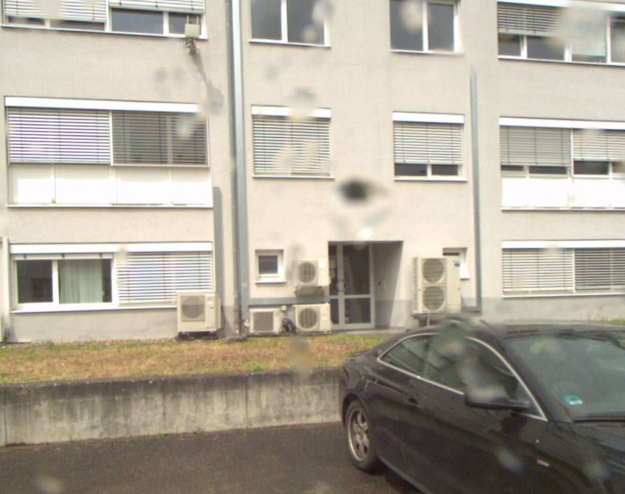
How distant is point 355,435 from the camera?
4558 millimetres

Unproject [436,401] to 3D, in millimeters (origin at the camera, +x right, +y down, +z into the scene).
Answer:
(846, 1097, 3675)

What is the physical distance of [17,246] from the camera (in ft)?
33.0

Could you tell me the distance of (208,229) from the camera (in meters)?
11.4

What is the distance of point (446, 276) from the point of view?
12401 millimetres

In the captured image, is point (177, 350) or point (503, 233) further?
point (503, 233)

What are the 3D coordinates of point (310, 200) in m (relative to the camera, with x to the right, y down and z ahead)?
(-0.13, -1.00, 12.13)

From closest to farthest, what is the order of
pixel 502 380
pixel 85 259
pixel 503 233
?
1. pixel 502 380
2. pixel 85 259
3. pixel 503 233

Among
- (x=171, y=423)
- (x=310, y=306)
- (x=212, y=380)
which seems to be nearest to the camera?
(x=171, y=423)

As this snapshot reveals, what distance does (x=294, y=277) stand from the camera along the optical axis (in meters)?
11.4

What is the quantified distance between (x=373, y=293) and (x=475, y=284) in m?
2.56

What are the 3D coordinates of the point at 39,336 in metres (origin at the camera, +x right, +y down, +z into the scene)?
(-5.75, 1.83, 9.98)

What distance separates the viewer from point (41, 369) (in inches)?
300

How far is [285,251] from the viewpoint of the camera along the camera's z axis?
38.8 ft

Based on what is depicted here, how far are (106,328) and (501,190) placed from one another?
10.00 metres

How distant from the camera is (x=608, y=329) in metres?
11.6

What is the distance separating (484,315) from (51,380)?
10.3 m

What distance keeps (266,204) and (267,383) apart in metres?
6.09

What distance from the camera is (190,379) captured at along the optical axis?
6483mm

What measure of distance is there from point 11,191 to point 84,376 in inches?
218

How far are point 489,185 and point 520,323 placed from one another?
138 inches

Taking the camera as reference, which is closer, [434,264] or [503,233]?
[434,264]

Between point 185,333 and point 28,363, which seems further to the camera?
point 185,333
